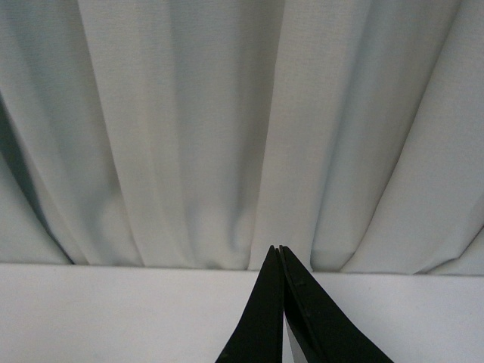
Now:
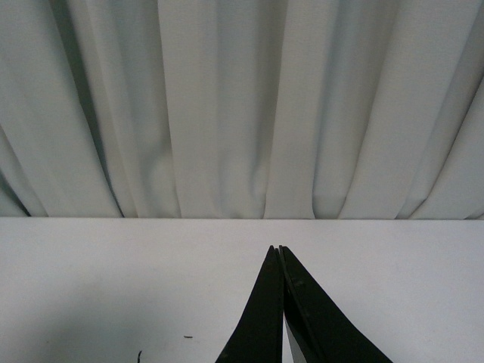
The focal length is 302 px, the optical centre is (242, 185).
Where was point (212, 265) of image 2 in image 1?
[175, 346]
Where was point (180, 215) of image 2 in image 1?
[143, 264]
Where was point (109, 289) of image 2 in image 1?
out of view
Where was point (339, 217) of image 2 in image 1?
[344, 271]
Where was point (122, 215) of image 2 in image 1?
[72, 263]
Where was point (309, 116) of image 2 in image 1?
[312, 162]
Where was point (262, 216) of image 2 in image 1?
[245, 268]
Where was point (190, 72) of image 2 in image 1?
[136, 98]
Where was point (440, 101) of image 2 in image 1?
out of view
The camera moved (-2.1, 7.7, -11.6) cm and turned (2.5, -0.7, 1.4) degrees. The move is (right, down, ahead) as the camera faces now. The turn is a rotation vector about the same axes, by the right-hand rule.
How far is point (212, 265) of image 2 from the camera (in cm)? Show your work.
In image 1: (175, 346)
Lens distortion: small
Without the rotation = (175, 346) rotated by (-2.5, 0.7, -1.4) degrees = (181, 364)
Disparity in y = 364 - 265 = 99 px
Pixels from centre = 364 - 185 = 179 px
Depth = (focal length * move down - pixels from centre * move ahead) / disparity = (302 * 7.7 - 179 * (-11.6)) / 99 = (2325.4 - (-2076.4)) / 99 = 4401.8 / 99 = 44.5 cm
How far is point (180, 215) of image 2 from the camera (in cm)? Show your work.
In image 1: (143, 264)
Lens distortion: small
Without the rotation = (143, 264) rotated by (-2.5, 0.7, -1.4) degrees = (148, 280)
Disparity in y = 280 - 215 = 65 px
Pixels from centre = 280 - 185 = 95 px
Depth = (focal length * move down - pixels from centre * move ahead) / disparity = (302 * 7.7 - 95 * (-11.6)) / 65 = (2325.4 - (-1102)) / 65 = 3427.4 / 65 = 52.7 cm
